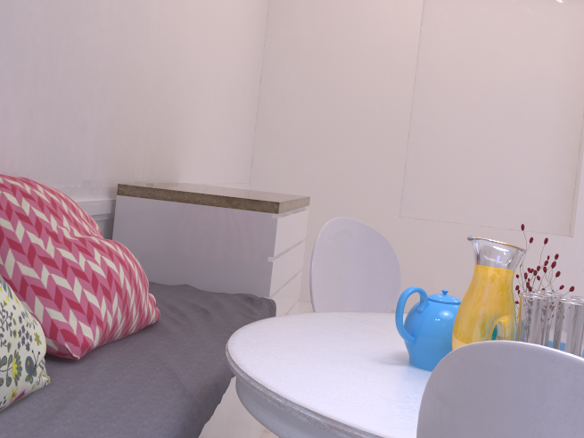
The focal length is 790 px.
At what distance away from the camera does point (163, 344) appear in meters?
2.08

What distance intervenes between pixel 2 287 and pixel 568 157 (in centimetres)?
518

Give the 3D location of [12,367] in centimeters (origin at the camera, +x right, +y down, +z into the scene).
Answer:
(-50, 26, 140)

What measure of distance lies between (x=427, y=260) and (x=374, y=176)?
2.42ft

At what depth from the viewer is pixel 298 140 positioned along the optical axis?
602cm

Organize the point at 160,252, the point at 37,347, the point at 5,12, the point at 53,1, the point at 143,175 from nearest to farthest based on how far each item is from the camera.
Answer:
the point at 37,347 → the point at 5,12 → the point at 53,1 → the point at 160,252 → the point at 143,175

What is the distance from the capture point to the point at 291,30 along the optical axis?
598 centimetres

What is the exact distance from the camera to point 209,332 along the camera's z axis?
7.51 feet

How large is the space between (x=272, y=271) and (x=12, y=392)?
169 cm

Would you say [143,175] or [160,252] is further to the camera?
[143,175]

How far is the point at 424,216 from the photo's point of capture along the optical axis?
6054 mm

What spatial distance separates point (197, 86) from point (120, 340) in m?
2.44

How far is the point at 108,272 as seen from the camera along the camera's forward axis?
1.91 m

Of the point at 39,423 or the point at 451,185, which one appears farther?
the point at 451,185

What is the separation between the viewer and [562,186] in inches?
233

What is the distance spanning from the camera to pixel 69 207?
2.04 metres

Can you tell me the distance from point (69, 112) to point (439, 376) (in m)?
2.11

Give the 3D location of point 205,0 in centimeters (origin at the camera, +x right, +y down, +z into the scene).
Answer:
(-47, -118, 421)

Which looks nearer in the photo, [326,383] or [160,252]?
[326,383]

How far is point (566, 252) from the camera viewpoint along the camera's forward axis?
5.79m

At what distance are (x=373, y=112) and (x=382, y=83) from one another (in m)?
0.23

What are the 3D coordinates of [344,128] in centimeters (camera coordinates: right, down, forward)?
(39, -68, 596)

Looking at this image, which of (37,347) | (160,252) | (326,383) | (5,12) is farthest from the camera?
(160,252)
